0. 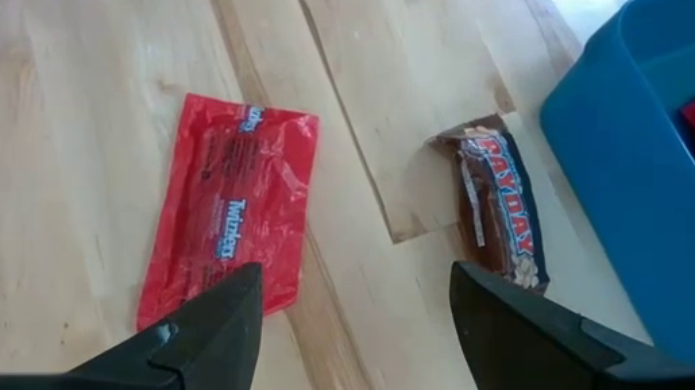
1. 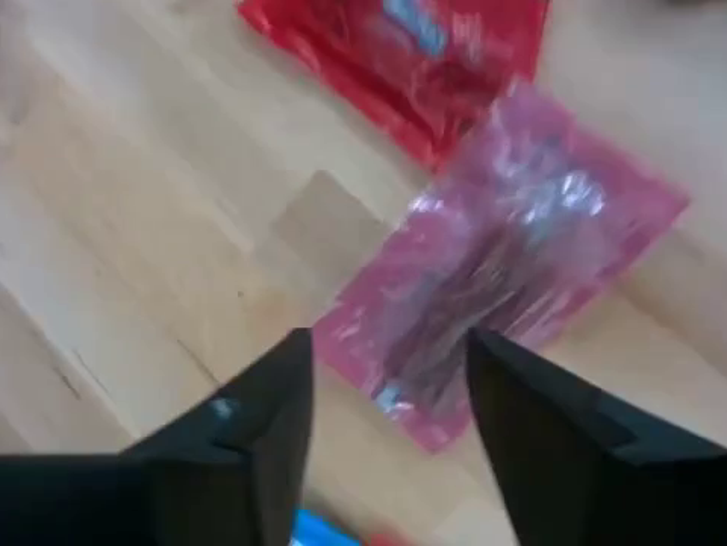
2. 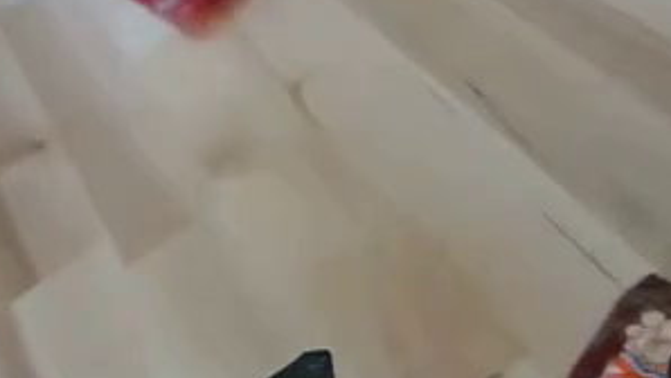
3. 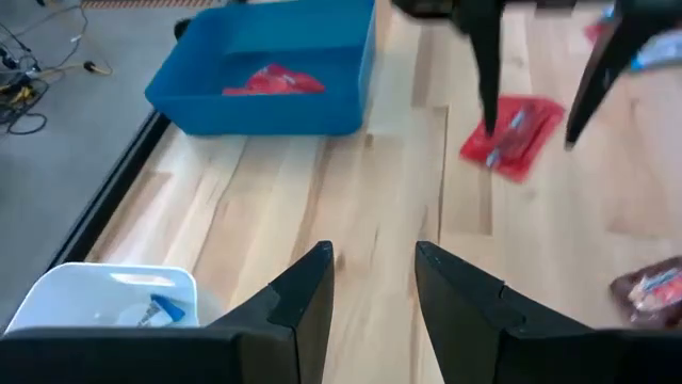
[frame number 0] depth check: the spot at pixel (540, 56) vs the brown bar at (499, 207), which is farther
The spot at pixel (540, 56)

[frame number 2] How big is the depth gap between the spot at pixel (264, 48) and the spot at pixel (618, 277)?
About 0.123 meters

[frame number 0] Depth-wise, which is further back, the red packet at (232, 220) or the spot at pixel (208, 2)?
The spot at pixel (208, 2)

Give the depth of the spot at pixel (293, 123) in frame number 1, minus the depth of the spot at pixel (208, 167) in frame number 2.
-0.118 meters

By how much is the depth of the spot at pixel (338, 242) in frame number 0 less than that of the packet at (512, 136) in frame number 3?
0.148 meters

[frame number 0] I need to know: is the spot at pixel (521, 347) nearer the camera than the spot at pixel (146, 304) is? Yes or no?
Yes

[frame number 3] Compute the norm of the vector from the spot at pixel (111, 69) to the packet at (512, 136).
About 2.711 meters

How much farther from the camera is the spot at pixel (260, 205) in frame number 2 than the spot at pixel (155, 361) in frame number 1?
0.077 meters

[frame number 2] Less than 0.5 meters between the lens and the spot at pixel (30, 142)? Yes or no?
Yes

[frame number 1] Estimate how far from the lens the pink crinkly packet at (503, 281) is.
About 0.159 meters

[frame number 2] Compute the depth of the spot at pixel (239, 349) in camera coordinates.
About 0.237 meters

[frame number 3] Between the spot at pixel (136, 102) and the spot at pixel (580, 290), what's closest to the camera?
The spot at pixel (580, 290)

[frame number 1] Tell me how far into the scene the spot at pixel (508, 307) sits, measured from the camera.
About 0.158 meters

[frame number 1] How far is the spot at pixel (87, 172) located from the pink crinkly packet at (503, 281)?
About 0.171 meters

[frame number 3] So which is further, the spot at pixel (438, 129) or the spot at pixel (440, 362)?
The spot at pixel (438, 129)

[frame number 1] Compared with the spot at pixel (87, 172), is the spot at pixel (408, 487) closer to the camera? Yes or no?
Yes

